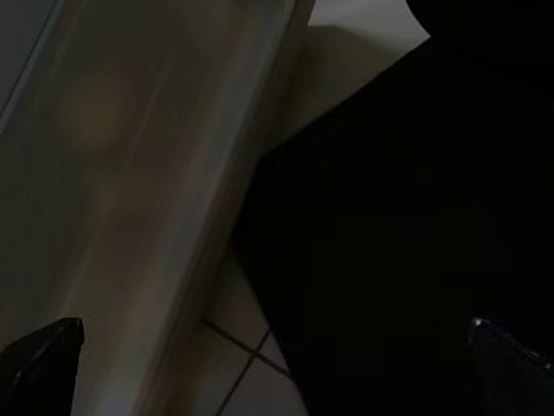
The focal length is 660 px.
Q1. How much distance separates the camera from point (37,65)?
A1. 26 centimetres

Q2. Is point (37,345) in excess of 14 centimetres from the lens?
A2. no

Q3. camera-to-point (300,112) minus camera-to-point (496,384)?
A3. 52 centimetres

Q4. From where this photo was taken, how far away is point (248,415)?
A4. 50 centimetres

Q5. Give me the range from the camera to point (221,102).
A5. 55 centimetres

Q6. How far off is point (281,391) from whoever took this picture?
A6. 50 centimetres

